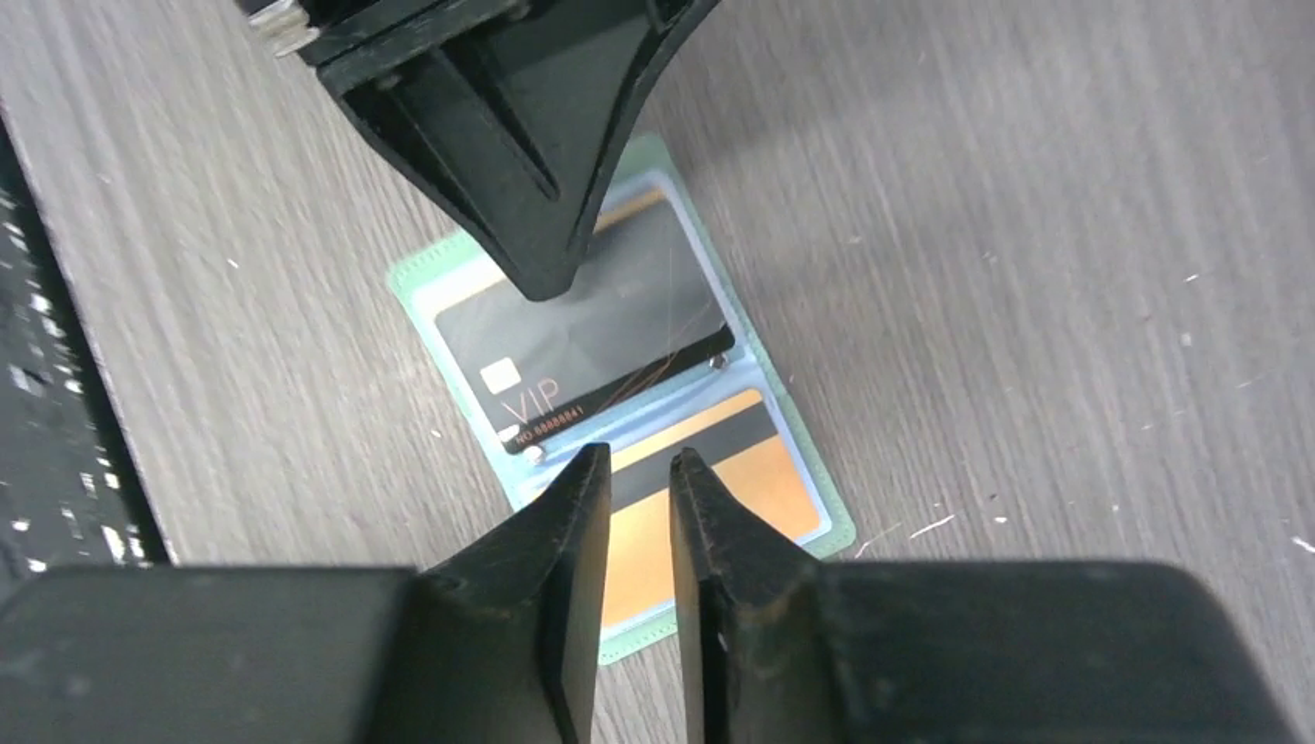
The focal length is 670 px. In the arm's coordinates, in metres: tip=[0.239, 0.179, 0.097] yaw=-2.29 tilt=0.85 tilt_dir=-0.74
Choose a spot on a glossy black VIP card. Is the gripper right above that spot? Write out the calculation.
Glossy black VIP card: pixel (554, 357)
Where the gripper would land: (633, 428)
Gap right in the picture ≈ -0.026 m
Gap up in the picture ≈ 0.024 m
Picture right, in the arm's axes = (cos(yaw), sin(yaw)) = (cos(-2.29), sin(-2.29)) = (-0.659, -0.752)
Picture up, in the arm's axes = (-sin(yaw), cos(yaw)) = (0.752, -0.659)
Move = gap right × picture right + gap up × picture up = -0.026 × (-0.659, -0.752) + 0.024 × (0.752, -0.659) = (0.035, 0.004) m
New position = tip + move = (0.239, 0.179) + (0.035, 0.004) = (0.274, 0.183) m
Length of the move = √(0.035² + 0.004²) = 0.035 m
Lined up (within 0.02 m)? 0.035 ≥ 0.02, so no
